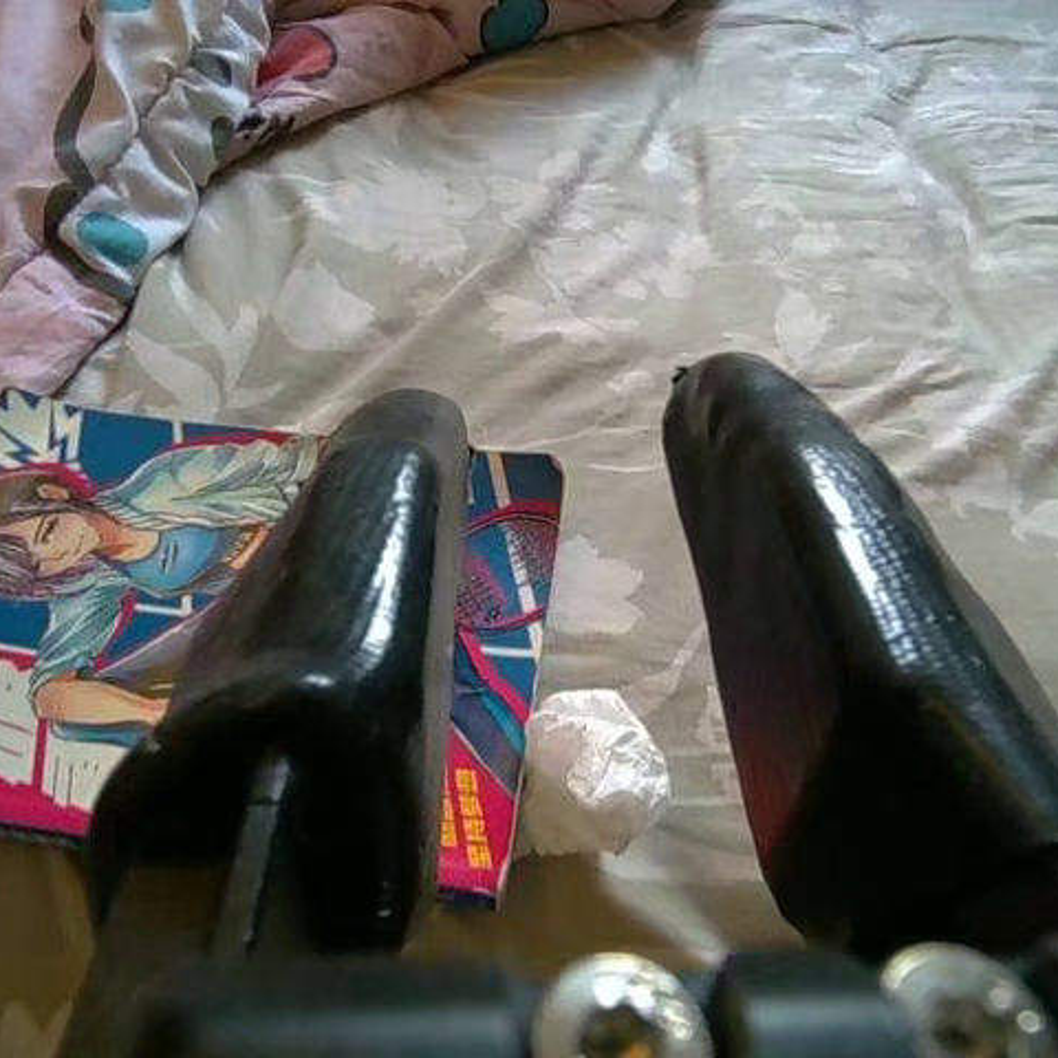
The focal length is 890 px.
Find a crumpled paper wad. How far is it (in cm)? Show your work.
Location: (591, 772)
Edges: (595, 691), (595, 854)
Size in pixels = 854 − 691 = 163 px
True size ≈ 4.4 cm
Depth = focal length × true size / size in pixels = 890 × 4.4 / 163 = 24.0 cm
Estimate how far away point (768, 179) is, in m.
0.486
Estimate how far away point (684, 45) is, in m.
0.579
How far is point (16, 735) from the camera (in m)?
0.258
